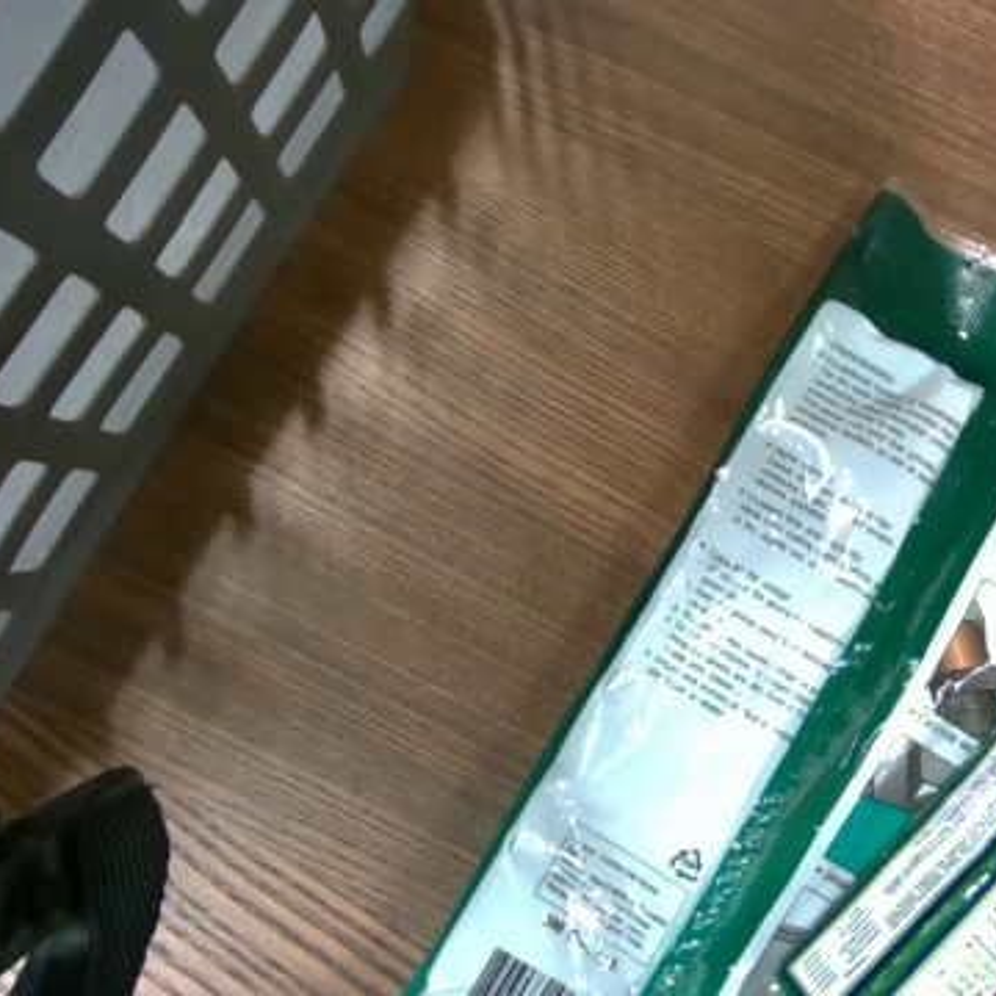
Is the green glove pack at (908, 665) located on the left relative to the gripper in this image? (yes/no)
no
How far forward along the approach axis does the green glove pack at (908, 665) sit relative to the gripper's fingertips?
Roughly 4.8 in.
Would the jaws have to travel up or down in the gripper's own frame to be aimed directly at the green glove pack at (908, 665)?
Down.
